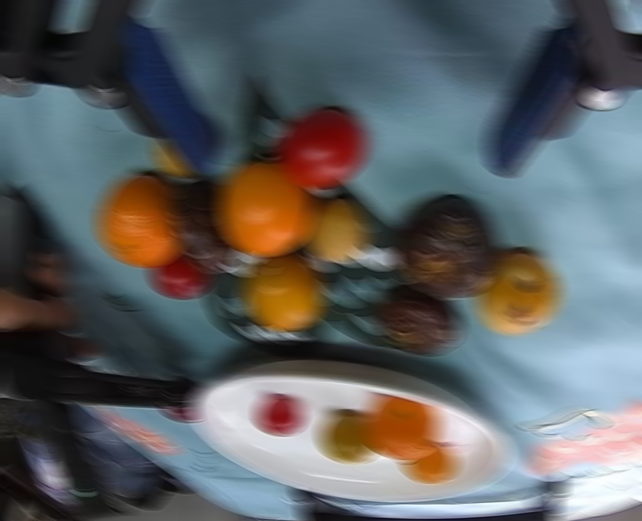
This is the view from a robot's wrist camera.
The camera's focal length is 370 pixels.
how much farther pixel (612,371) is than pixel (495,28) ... 3.3 inches.
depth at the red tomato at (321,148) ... 4.7 inches.
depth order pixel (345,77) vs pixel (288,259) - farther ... Pixel (288,259).
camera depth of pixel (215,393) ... 9.8 inches.
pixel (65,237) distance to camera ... 8.5 inches.
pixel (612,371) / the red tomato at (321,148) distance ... 9.2 inches.
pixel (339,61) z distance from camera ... 4.7 inches.
